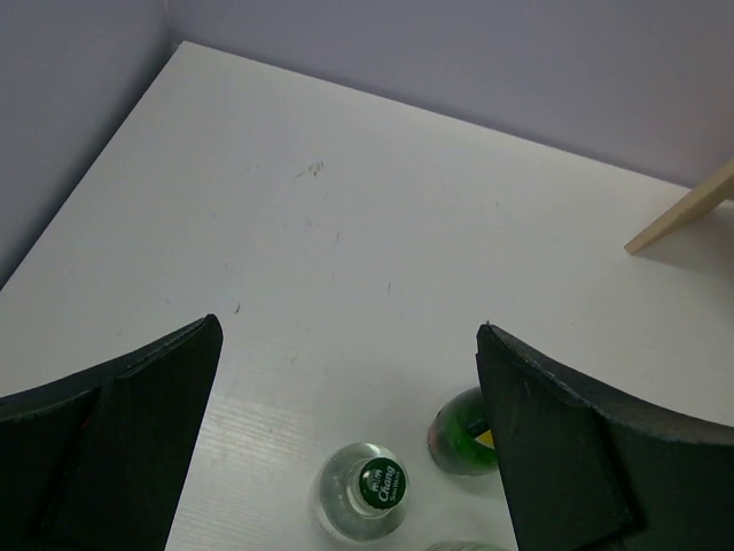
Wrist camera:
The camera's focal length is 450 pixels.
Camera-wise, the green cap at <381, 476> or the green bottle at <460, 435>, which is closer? For the green cap at <381, 476> versus the green bottle at <460, 435>, closer to the camera is the green cap.
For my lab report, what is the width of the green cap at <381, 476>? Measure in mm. To fit around the green cap at <381, 476>, the fingers should spread 26 mm.
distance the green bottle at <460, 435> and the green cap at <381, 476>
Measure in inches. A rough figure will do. The estimated distance from the green cap at <381, 476> to the green bottle at <460, 435> is 5 in.
